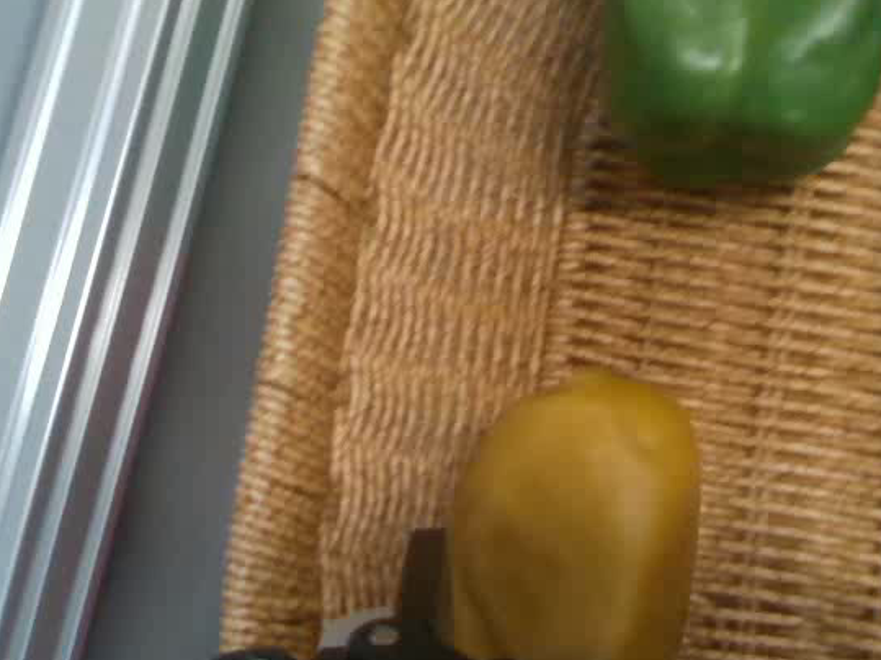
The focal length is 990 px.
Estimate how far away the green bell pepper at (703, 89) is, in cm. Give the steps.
Physical size ≈ 5.8 cm
Opposite edges: (607, 89), (880, 89)
Apparent size = 880 - 607 = 273 px
Depth = focal length · physical size / apparent size = 990 · 5.8 / 273 = 21.0 cm
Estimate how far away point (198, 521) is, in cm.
45.8
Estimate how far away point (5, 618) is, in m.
0.400
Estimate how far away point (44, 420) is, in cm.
42.1
